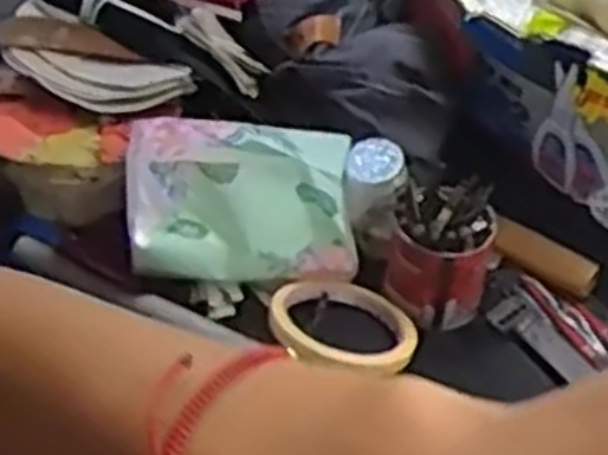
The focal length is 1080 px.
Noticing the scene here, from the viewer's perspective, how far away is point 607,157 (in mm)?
658

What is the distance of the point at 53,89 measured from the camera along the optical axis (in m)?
0.822

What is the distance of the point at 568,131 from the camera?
26.65 inches

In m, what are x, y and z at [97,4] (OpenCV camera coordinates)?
(-0.161, -0.174, 0.832)

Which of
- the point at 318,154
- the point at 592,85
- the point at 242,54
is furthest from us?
the point at 242,54

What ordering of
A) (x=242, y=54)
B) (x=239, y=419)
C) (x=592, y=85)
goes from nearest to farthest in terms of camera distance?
(x=239, y=419), (x=592, y=85), (x=242, y=54)

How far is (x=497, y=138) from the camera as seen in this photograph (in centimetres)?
79.4

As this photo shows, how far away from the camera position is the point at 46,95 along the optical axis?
832 millimetres

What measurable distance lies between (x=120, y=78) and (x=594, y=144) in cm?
35.2

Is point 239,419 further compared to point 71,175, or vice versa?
point 71,175

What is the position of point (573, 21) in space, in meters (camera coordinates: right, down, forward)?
(0.169, -0.129, 0.679)

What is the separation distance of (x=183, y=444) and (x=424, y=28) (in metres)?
0.615

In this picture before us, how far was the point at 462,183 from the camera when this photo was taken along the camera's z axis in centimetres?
70.4

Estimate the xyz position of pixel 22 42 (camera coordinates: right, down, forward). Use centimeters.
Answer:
(-21.3, -14.0, 80.5)

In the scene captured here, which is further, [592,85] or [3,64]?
[3,64]

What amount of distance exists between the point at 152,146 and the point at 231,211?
67 millimetres

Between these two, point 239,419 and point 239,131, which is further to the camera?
point 239,131

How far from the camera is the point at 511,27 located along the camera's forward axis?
2.234 ft

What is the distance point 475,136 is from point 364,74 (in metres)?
0.105

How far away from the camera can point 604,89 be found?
2.109 feet

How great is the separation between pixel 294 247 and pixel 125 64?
217 mm

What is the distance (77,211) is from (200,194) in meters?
0.139

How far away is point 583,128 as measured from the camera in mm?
666
